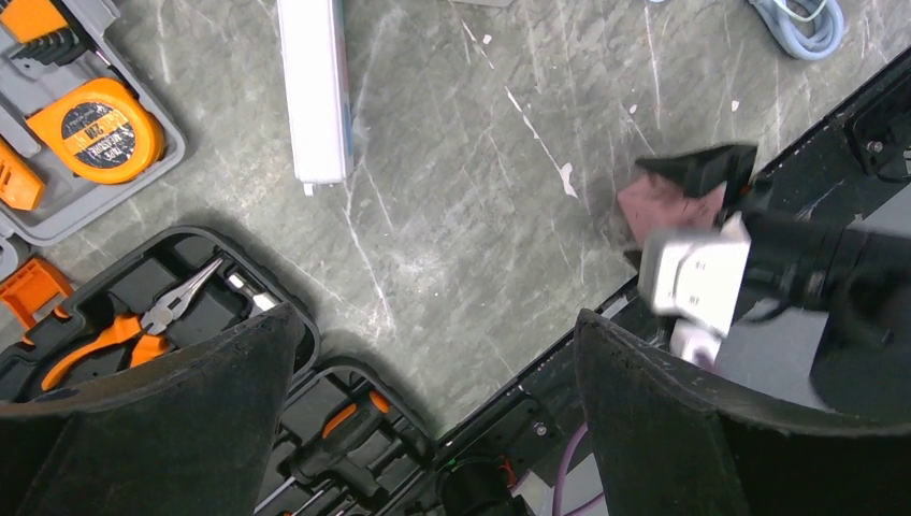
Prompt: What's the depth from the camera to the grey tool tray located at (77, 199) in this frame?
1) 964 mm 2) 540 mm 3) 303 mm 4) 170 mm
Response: 3

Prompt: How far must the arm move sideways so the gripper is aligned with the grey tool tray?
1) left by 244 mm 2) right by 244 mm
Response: 1

